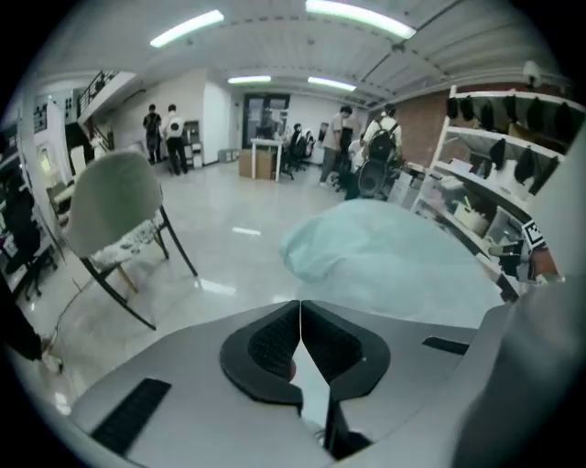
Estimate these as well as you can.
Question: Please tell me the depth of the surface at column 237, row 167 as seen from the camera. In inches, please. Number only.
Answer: 133.2

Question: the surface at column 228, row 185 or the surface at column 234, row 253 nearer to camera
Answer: surface at column 234, row 253

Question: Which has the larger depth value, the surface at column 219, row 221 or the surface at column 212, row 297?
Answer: surface at column 219, row 221

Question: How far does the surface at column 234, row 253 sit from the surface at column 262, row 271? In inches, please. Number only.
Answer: 11.1

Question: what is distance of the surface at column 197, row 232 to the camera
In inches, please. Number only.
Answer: 44.8

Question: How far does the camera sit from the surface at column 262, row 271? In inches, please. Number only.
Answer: 36.2

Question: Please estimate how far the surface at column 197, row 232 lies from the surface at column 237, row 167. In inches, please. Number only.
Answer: 115.2

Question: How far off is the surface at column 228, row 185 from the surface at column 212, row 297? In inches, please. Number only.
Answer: 81.0

